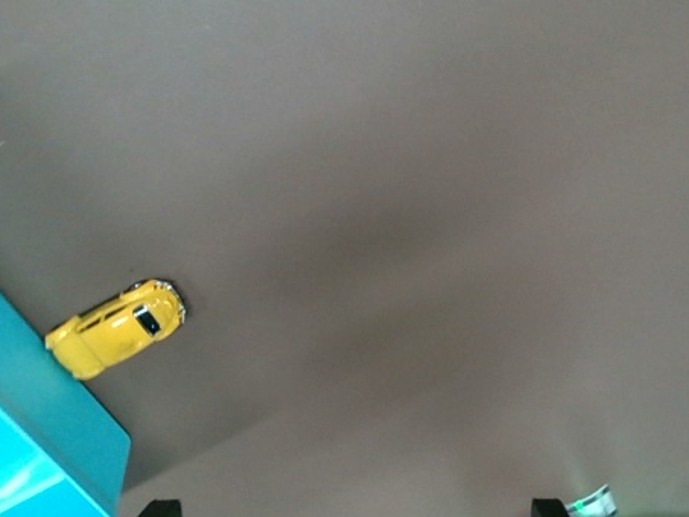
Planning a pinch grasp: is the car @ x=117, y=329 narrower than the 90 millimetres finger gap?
yes
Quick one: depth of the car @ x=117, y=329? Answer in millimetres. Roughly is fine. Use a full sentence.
The camera's distance to the car @ x=117, y=329 comes out to 446 millimetres.
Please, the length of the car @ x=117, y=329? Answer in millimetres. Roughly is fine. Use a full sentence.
The longest measurement of the car @ x=117, y=329 is around 110 millimetres.
